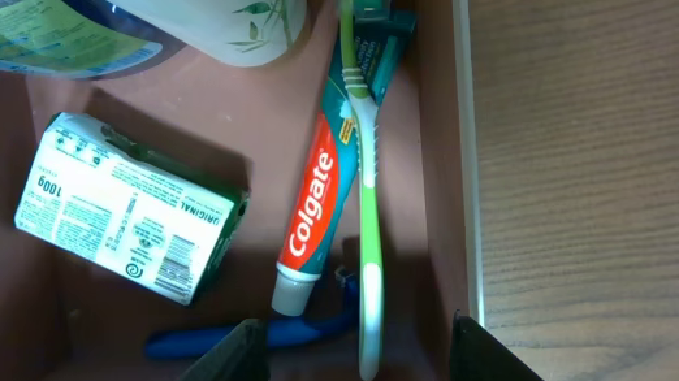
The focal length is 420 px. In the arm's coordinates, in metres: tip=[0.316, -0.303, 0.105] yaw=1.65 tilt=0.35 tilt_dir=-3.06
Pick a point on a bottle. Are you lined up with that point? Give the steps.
Bottle: pixel (21, 22)
Spot straight below the gripper: (347, 236)
Gap right in the image ~ -0.088 m
Gap up in the image ~ 0.076 m
Image right, in the arm's axes = (cos(yaw), sin(yaw)) = (cos(1.65), sin(1.65)) = (-0.079, 0.997)
Image up, in the arm's axes = (-sin(yaw), cos(yaw)) = (-0.997, -0.079)
Move = gap right * image right + gap up * image up = -0.088 * (-0.079, 0.997) + 0.076 * (-0.997, -0.079) = (-0.069, -0.094) m
New position = tip + move = (0.316, -0.303) + (-0.069, -0.094) = (0.247, -0.397) m
Distance to move = sqrt((-0.069)**2 + (-0.094)**2) = 0.117 m
Lined up (within 0.02 m)? 0.117 >= 0.02, so no
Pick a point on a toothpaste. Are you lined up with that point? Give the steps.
Toothpaste: pixel (381, 35)
Spot straight below the gripper: (347, 236)
Gap right in the image ~ 0.014 m
Gap up in the image ~ 0.091 m
Image right, in the arm's axes = (cos(yaw), sin(yaw)) = (cos(1.65), sin(1.65)) = (-0.079, 0.997)
Image up, in the arm's axes = (-sin(yaw), cos(yaw)) = (-0.997, -0.079)
Move = gap right * image right + gap up * image up = 0.014 * (-0.079, 0.997) + 0.091 * (-0.997, -0.079) = (-0.092, 0.007) m
New position = tip + move = (0.316, -0.303) + (-0.092, 0.007) = (0.224, -0.296) m
Distance to move = sqrt((-0.092)**2 + 0.007**2) = 0.092 m
Lined up (within 0.02 m)? 0.092 >= 0.02, so no
